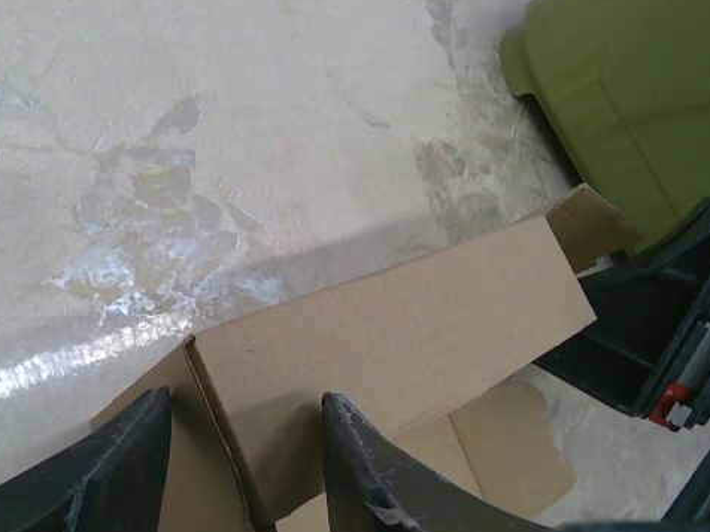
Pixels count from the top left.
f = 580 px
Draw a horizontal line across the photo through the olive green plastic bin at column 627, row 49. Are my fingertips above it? No.
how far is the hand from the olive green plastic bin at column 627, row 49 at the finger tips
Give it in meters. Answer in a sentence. From the end effector fingertips to the olive green plastic bin at column 627, row 49 it is 0.379 meters.
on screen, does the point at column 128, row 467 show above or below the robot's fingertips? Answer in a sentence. The point at column 128, row 467 appears below the robot's fingertips in the image.
